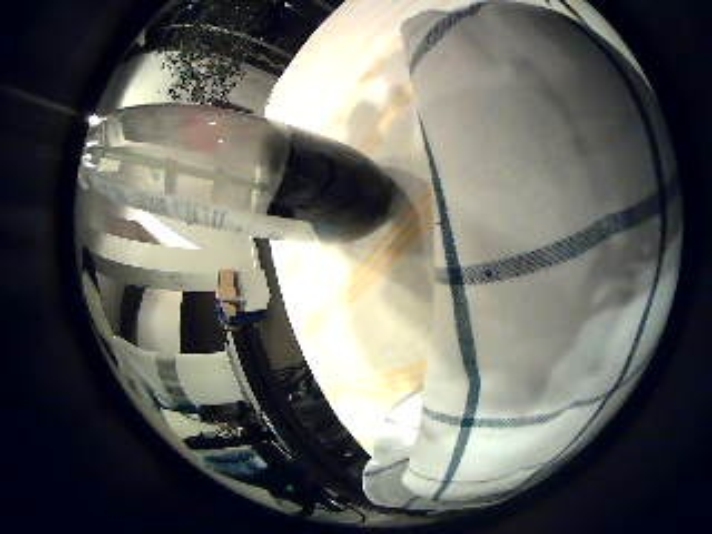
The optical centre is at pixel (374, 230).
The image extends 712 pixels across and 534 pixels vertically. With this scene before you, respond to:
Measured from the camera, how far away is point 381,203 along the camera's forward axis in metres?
0.08

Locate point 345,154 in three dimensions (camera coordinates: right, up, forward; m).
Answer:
(-0.013, 0.025, 0.062)

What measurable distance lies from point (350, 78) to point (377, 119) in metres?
0.09

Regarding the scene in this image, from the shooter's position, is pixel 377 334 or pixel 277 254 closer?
pixel 377 334

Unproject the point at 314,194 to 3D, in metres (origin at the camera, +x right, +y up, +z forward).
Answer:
(-0.021, 0.008, 0.053)

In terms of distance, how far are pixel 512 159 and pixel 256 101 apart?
2.66 meters

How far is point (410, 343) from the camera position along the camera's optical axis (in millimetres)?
70

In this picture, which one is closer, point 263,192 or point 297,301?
point 263,192

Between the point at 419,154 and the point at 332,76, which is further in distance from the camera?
the point at 332,76

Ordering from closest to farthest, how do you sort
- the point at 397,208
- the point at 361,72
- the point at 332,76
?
the point at 397,208
the point at 361,72
the point at 332,76

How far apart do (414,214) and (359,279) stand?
5.1 centimetres

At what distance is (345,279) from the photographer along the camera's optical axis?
0.10 meters

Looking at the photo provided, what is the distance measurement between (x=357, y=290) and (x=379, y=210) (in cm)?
5.3

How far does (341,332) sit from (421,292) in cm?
7.1

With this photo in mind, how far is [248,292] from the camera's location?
1730 mm

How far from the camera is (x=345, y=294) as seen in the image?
0.339 feet

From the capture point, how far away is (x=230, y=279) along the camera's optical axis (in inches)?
63.89

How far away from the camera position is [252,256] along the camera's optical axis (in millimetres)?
2080

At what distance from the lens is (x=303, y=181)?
1.93 inches

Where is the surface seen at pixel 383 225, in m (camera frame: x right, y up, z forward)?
(0.003, -0.003, 0.091)

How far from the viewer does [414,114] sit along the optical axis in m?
0.09

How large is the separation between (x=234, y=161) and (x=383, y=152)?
0.08 m

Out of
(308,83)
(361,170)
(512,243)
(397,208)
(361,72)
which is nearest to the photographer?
(512,243)
